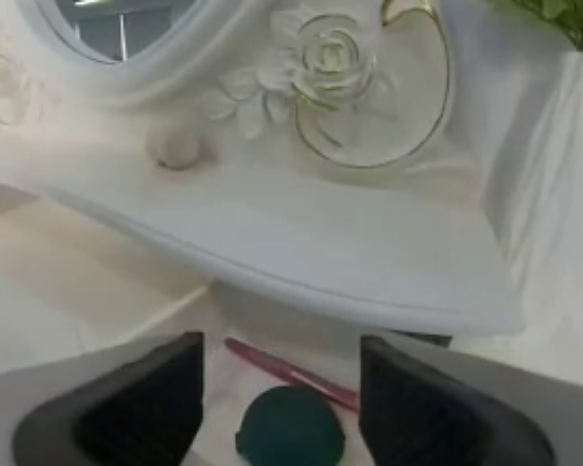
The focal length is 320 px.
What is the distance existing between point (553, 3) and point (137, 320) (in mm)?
353

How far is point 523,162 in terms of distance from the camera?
0.18 metres

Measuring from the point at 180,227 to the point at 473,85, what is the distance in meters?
0.22

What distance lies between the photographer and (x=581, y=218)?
0.16 m

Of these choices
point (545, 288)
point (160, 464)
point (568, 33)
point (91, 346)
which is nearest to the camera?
point (160, 464)

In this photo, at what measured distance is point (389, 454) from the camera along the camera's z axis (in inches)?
3.39

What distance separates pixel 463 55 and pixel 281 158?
161mm

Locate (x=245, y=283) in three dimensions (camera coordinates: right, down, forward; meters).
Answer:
(-0.024, 0.026, 0.166)

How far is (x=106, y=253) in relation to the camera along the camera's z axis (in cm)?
31.7

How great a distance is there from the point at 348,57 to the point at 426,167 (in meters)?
0.10

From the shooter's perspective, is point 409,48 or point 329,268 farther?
point 409,48

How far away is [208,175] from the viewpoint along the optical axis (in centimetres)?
27.5

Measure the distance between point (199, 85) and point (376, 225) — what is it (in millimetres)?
192

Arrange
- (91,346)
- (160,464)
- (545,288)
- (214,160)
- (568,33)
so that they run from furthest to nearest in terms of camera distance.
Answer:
(214,160) > (91,346) > (545,288) > (568,33) > (160,464)

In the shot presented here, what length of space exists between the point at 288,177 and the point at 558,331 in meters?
0.23

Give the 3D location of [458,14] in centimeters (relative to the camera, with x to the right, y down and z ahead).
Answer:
(11.4, -14.0, 17.2)

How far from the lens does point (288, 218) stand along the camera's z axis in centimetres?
21.5

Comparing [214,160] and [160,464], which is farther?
[214,160]

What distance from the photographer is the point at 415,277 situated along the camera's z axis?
0.17 metres

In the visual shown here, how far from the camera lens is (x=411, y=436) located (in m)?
0.08

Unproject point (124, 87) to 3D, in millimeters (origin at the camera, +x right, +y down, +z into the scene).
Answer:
(-167, -141, 278)

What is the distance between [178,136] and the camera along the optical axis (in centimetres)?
27.9
